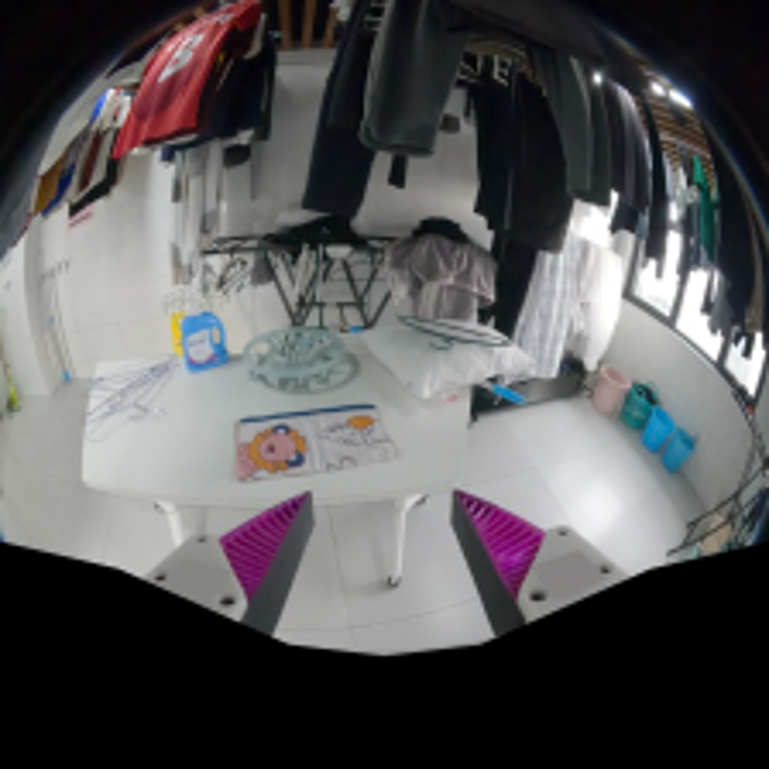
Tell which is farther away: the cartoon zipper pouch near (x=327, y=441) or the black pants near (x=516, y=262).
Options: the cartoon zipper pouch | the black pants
the black pants
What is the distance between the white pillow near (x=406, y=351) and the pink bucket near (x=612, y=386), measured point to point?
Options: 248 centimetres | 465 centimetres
248 centimetres
